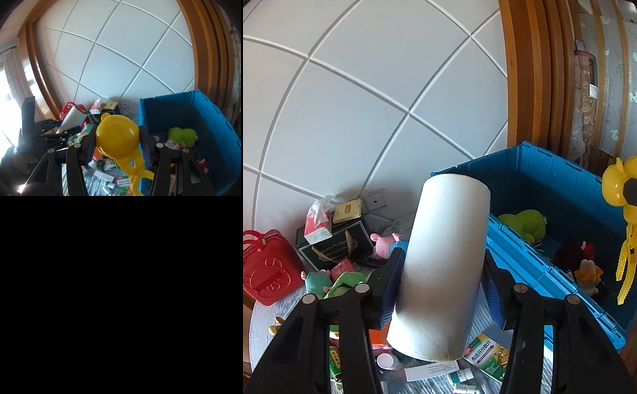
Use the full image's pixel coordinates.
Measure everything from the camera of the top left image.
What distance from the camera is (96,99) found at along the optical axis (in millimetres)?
902

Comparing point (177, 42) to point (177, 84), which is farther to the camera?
point (177, 84)

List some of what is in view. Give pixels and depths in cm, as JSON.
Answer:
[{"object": "yellow scoop", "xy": [117, 140], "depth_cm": 8.9}]

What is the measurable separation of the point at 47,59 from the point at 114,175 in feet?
4.246

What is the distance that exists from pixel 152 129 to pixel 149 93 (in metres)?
0.304

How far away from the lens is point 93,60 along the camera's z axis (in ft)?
2.309

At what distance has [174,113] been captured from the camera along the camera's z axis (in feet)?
1.714

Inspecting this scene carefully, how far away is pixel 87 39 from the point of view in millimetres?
608

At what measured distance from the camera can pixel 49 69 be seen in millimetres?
829

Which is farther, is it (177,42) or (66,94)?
(66,94)

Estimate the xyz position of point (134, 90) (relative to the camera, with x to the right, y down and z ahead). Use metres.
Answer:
(0.133, -0.108, 0.770)

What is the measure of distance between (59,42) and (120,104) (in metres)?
0.897

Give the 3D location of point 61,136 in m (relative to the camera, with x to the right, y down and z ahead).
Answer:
(-0.124, 0.072, 0.162)

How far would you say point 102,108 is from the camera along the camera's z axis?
77.9 centimetres

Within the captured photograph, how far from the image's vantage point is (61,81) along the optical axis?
2.911ft

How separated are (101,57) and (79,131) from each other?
25.28 inches

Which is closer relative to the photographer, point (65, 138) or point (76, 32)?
point (65, 138)

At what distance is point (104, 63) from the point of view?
0.701 m
